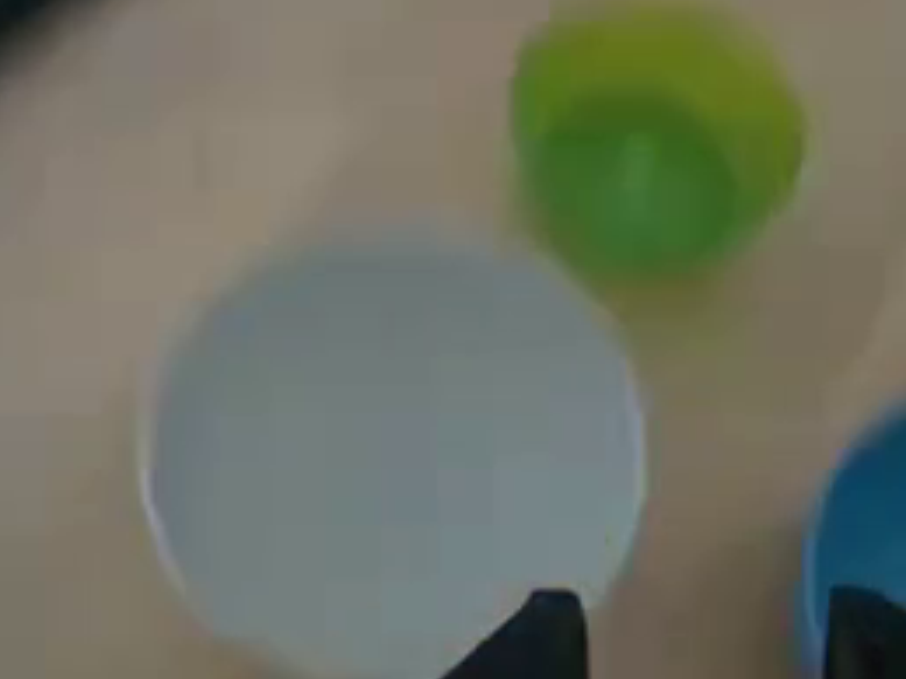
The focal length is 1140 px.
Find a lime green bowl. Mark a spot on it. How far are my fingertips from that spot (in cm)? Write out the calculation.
Where the fingertips would meet: at (717, 635), depth ≈ 11.0 cm
Lime green bowl: at (655, 106), depth ≈ 49.4 cm
Ahead = object depth - fingertip depth = 49.4 - 11.0 = 38.4 cm
Right of the fingertips ≈ 0.9 cm
Down from the fingertips ≈ -16.3 cm
Distance = √(ahead² + right² + down²) = √(38.4² + 0.9² + (-16.3)²) = 41.7 cm
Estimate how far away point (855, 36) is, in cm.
53.9
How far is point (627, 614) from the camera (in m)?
0.41
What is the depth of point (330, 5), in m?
0.48
